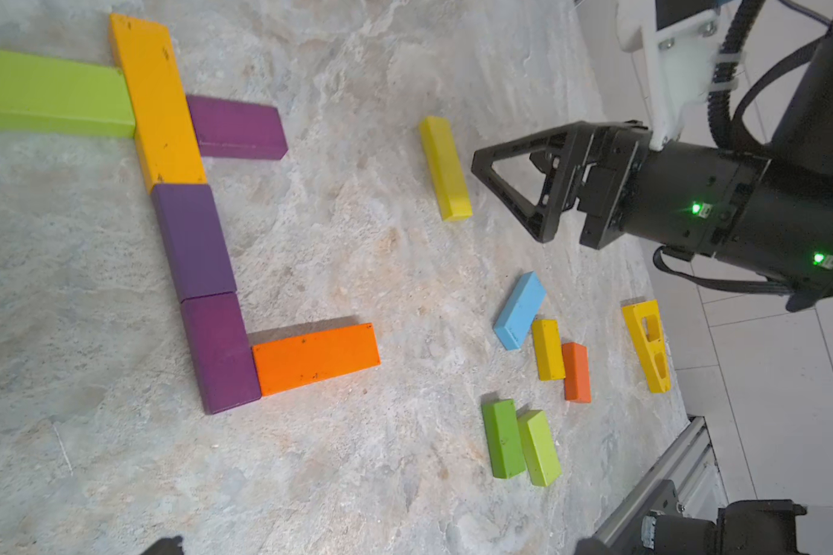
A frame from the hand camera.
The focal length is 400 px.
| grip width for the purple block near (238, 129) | 3.3 centimetres |
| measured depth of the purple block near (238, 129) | 24.5 centimetres |
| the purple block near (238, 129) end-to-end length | 5.3 centimetres |
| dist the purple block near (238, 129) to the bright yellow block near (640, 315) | 56.2 centimetres |
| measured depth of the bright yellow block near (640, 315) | 56.7 centimetres |
